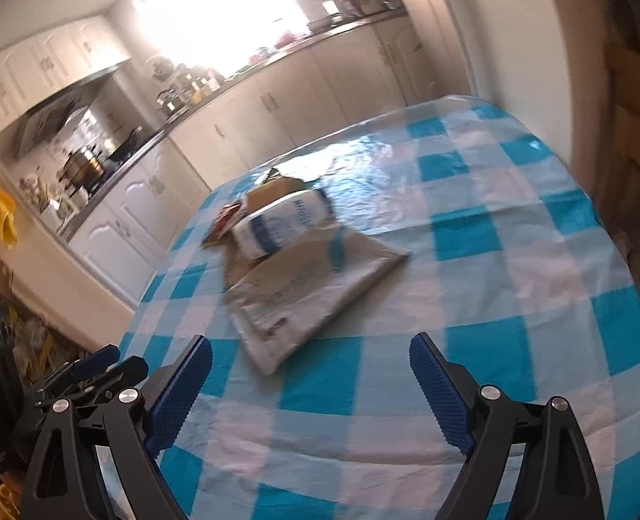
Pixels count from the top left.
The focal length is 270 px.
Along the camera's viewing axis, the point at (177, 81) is 170.3 centimetres out.
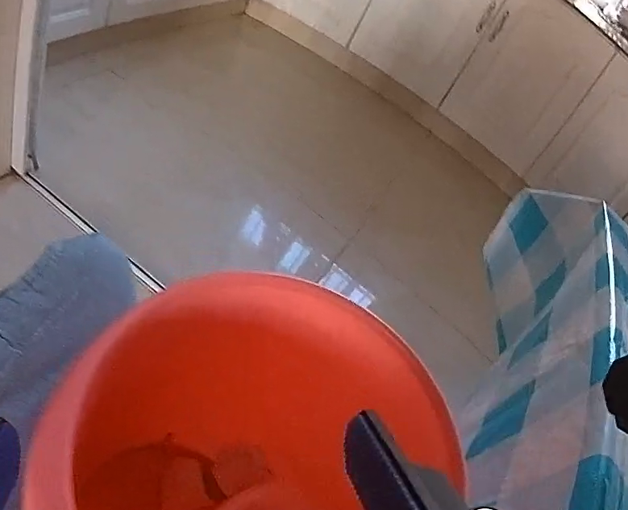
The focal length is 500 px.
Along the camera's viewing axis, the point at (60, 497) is 14.4 centimetres out.
